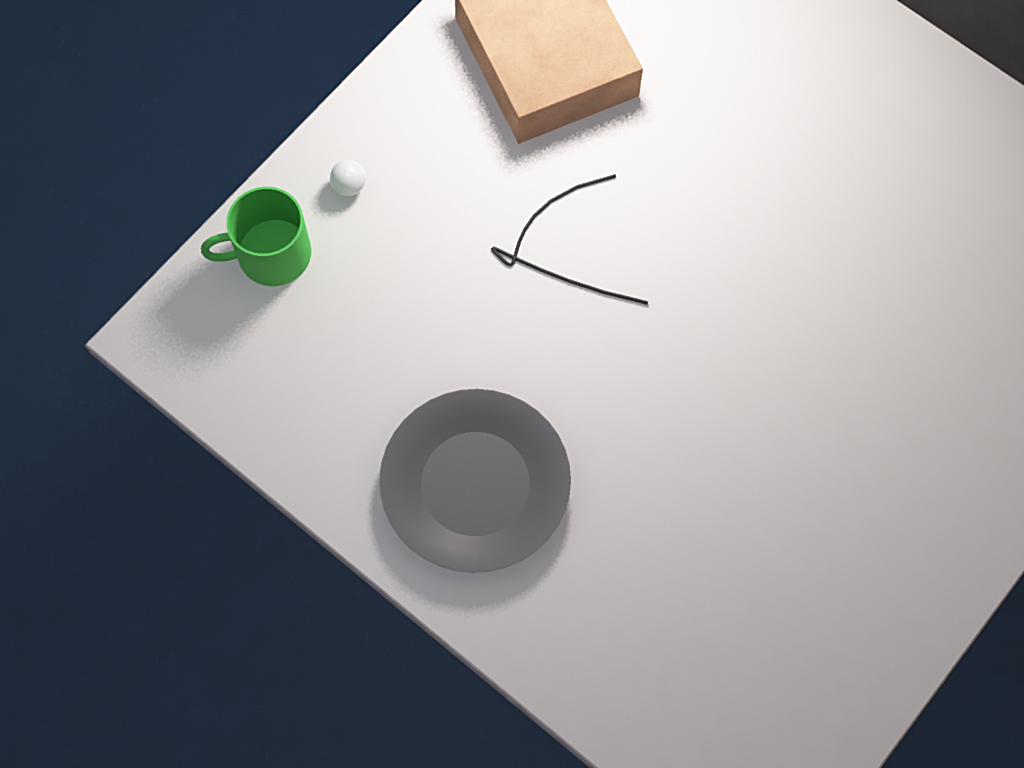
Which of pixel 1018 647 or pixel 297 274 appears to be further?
pixel 1018 647

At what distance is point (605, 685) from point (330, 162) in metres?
0.705

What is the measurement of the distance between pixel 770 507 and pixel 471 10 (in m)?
0.692

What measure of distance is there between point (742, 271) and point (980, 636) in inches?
34.42

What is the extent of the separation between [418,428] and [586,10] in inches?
21.70

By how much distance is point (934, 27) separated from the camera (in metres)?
2.082

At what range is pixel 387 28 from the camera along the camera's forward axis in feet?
9.449

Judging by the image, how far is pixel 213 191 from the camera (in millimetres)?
2773

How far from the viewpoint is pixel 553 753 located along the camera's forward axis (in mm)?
2464

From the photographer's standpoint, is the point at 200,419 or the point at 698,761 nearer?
the point at 698,761

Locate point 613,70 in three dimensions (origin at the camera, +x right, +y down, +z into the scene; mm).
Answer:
(120, -372, 1984)

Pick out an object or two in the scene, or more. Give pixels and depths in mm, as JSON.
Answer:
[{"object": "mug", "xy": [265, 237], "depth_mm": 1977}]

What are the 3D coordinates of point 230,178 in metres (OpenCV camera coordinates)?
(-0.468, -0.342, 2.781)

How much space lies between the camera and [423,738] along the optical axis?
2470 mm

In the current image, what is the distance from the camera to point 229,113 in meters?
2.823

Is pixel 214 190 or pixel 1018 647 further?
pixel 214 190

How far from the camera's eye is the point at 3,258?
273.0 centimetres

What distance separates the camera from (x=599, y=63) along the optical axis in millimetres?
1987
